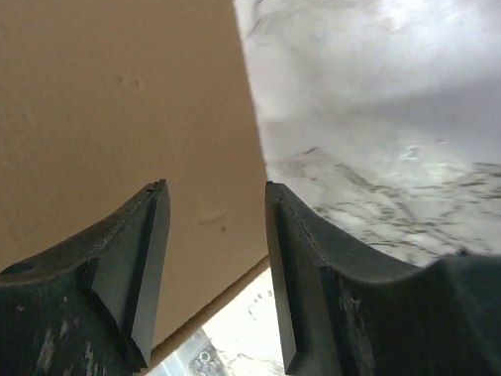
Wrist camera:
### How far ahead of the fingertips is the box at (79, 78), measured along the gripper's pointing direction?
2.8 centimetres in the pointing direction.

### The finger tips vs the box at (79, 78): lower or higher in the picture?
In the picture, the finger tips appear lower than the box at (79, 78).

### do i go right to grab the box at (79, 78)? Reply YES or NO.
NO

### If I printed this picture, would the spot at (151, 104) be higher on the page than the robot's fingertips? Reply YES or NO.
YES.

